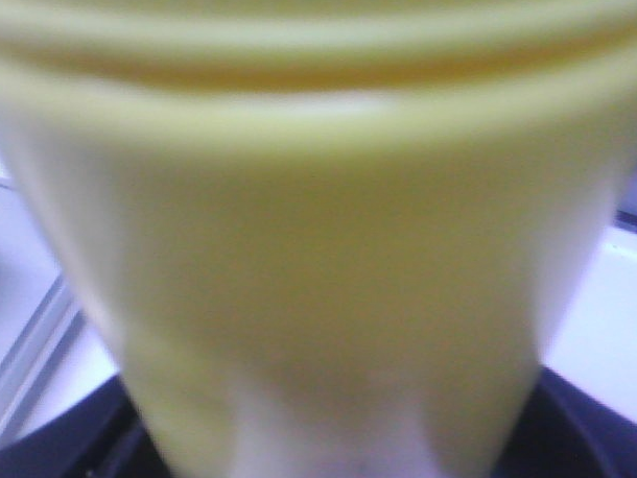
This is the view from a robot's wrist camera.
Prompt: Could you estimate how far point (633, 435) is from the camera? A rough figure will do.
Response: 8 cm

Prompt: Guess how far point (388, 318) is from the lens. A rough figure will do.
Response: 11 cm

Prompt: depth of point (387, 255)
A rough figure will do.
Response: 11 cm

